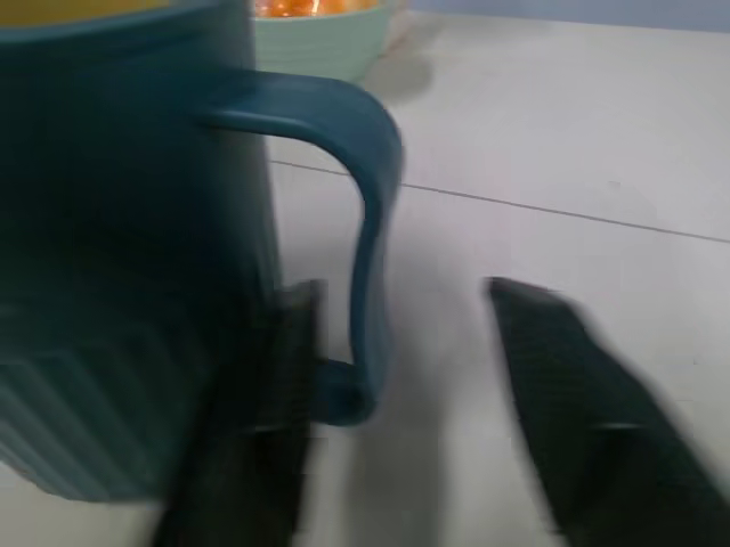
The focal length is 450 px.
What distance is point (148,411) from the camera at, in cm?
Somewhere near 8.5 centimeters.
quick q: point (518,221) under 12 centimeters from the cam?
Nope.
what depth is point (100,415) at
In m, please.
Maybe 0.082 meters.
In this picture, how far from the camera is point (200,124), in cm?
It's about 6.4 centimeters away.
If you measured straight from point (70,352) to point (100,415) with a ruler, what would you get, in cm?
1.7 centimeters or so.
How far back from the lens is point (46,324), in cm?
Point (46,324) sits about 6.7 centimeters away.
